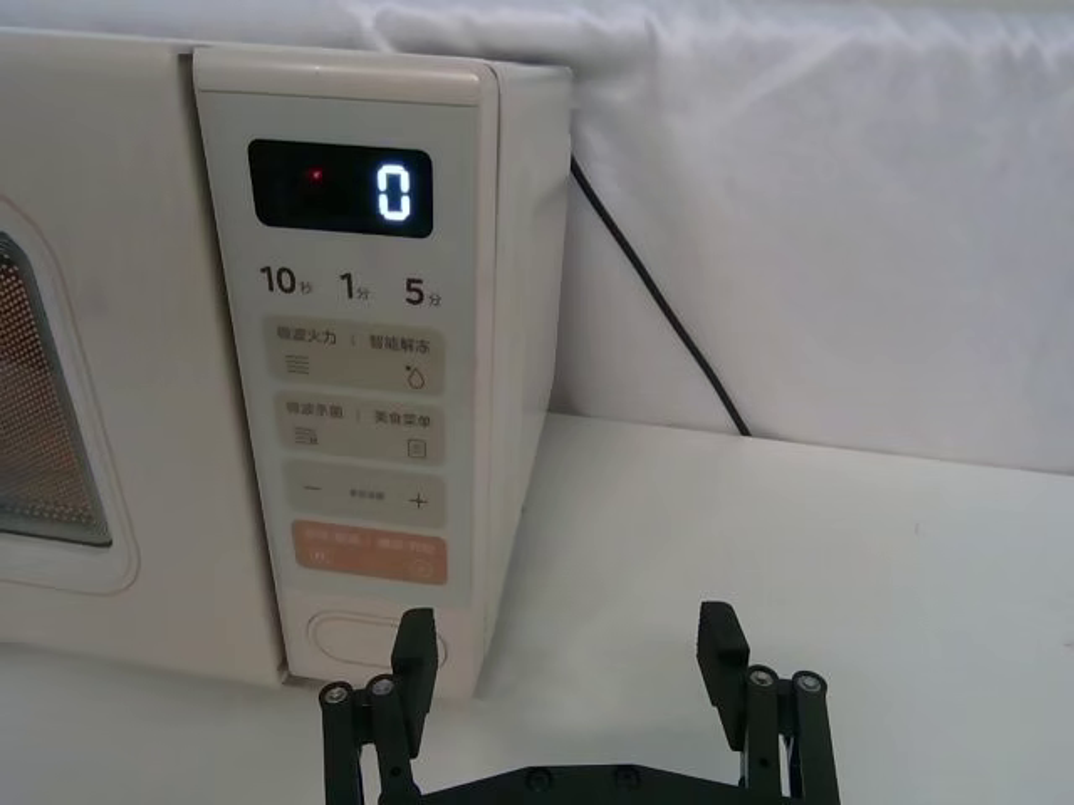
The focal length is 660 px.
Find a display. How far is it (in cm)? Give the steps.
Pixel: (311, 185)
Edges: (251, 182), (432, 195)
Size in the image = √((432 − 251)² + (195 − 182)²) = 181 px
Physical size ≈ 5.2 cm
Depth = focal length × physical size / size in the image = 660 × 5.2 / 181 = 19.0 cm
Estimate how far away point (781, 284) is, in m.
0.46
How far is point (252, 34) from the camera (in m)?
0.45
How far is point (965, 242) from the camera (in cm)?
43.1
